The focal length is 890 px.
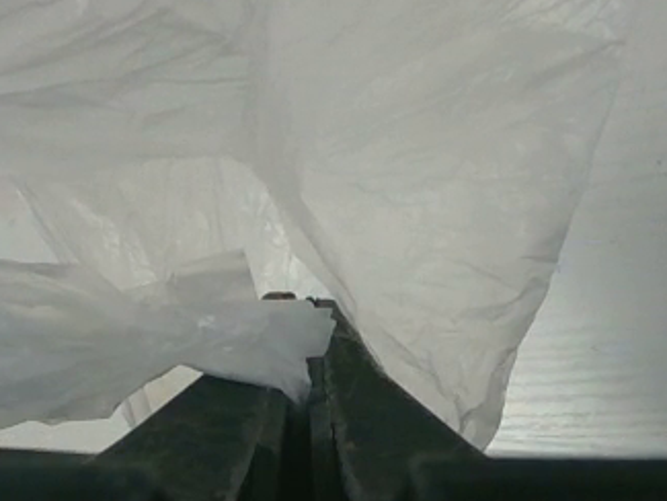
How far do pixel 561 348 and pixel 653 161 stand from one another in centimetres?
5.0

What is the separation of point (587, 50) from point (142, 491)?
0.576ft

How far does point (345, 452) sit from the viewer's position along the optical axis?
8.2 centimetres

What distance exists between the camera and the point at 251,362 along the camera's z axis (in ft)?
0.359

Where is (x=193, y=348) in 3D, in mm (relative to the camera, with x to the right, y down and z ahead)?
(-18, 12, 114)

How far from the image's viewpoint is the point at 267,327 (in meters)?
0.118

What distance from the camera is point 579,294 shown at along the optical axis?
0.219 meters

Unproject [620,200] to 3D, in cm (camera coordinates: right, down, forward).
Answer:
(6.9, -1.2, 21.4)

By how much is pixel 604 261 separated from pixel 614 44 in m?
0.052

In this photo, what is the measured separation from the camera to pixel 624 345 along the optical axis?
21.5 centimetres

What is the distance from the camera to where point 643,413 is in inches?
8.42

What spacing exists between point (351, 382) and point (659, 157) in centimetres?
13.5

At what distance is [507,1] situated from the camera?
7.38 inches

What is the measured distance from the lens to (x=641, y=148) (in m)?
0.211
